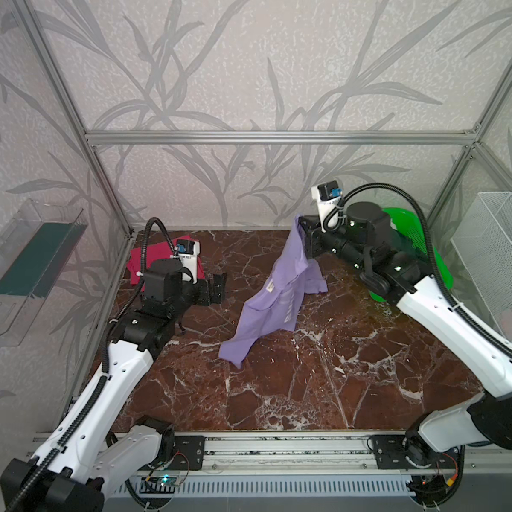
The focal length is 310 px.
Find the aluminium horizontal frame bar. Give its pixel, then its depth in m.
(90, 137), 0.961 m
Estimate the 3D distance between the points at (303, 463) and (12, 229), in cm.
86.3
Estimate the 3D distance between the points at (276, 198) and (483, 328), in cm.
85.1
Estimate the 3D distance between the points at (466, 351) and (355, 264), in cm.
20.9
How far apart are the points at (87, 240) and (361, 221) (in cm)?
89.6
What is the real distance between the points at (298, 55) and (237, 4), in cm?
18.5
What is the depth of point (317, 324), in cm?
97.6
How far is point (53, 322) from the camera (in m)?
0.860
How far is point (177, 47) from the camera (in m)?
0.804
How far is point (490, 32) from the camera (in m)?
0.785
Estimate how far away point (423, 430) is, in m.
0.633
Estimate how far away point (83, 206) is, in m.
1.008
